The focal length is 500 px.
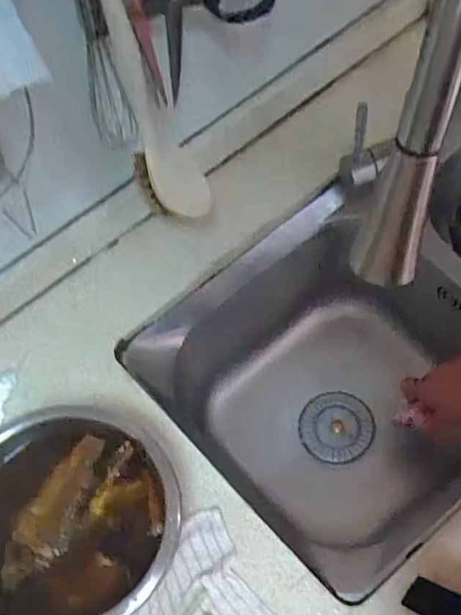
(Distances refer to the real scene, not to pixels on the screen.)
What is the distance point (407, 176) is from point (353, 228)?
352mm

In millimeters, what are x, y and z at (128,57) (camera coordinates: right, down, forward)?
(-76, -181, 521)

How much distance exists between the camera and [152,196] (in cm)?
57.7

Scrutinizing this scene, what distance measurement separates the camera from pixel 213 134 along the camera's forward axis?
2.244ft

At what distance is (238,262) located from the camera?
2.089 ft

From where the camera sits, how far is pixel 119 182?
0.61 meters

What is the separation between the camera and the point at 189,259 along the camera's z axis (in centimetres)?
62.2

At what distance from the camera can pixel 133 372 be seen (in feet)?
1.84

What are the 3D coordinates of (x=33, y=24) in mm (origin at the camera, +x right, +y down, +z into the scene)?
(-141, -187, 492)

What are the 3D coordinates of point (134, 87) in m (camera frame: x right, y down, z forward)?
(-0.075, -0.165, 0.536)

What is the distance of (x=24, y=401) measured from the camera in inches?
21.08

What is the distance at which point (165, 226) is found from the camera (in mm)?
629

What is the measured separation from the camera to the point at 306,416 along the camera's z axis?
71.4 centimetres
